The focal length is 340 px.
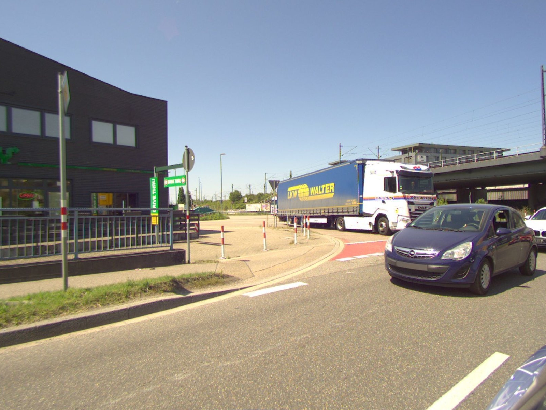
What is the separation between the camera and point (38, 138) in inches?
554

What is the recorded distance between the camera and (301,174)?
27141 mm

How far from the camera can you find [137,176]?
1750cm

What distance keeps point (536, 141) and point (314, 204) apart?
27758 millimetres

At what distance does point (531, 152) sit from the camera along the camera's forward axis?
37291 mm

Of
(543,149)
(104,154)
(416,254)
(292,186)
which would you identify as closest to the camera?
(416,254)

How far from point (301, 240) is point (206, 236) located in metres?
5.51

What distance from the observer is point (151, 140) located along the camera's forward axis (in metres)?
18.1

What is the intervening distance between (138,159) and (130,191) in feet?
5.66

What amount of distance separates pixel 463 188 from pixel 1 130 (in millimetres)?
76270

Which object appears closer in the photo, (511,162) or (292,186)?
(292,186)

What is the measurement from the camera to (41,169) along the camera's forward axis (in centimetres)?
1416

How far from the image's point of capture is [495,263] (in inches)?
237

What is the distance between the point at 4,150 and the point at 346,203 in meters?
17.4

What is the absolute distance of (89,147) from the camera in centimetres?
1568

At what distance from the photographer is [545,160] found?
38.0 m

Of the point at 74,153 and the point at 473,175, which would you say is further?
the point at 473,175

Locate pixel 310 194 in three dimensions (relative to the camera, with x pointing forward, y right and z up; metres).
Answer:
(25.68, 2.81, 0.74)

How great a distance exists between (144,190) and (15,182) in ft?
20.8

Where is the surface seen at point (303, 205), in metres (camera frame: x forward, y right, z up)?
(26.83, 2.41, -0.04)

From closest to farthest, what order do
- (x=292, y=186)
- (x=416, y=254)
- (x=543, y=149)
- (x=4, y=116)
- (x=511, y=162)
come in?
(x=416, y=254) → (x=4, y=116) → (x=292, y=186) → (x=543, y=149) → (x=511, y=162)

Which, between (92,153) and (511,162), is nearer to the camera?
(92,153)

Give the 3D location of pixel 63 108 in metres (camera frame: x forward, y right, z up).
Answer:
(4.48, -2.85, 1.27)
